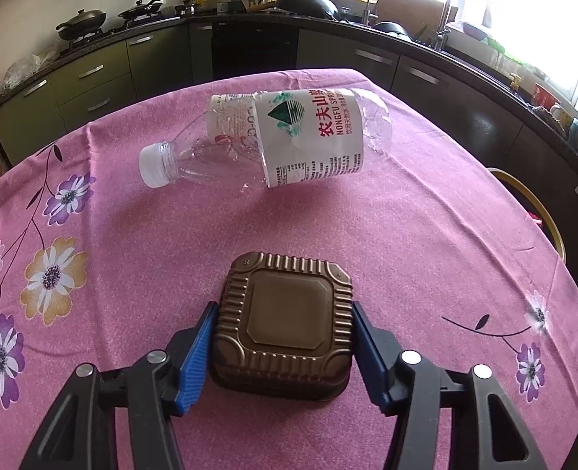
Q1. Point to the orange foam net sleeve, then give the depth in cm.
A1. not in frame

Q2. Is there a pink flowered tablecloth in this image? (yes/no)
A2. yes

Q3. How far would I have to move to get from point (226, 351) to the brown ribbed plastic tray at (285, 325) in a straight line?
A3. 2.6 centimeters

